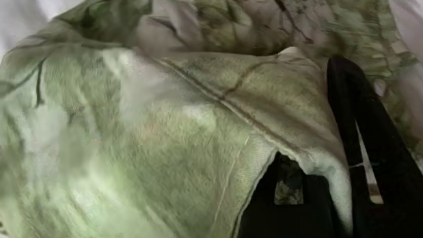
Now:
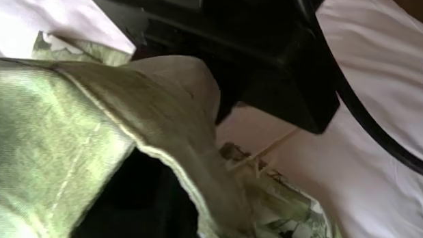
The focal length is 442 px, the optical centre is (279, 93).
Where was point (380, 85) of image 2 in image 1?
out of view
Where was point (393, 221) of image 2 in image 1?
out of view
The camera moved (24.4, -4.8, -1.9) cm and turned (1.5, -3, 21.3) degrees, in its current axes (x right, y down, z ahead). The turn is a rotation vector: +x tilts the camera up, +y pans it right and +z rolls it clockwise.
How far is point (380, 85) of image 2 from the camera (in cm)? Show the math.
In image 1: out of view, so can't triangulate
Depth ≈ 53.4 cm
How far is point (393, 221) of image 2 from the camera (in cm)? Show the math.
In image 1: out of view, so can't triangulate
Depth ≈ 46.9 cm
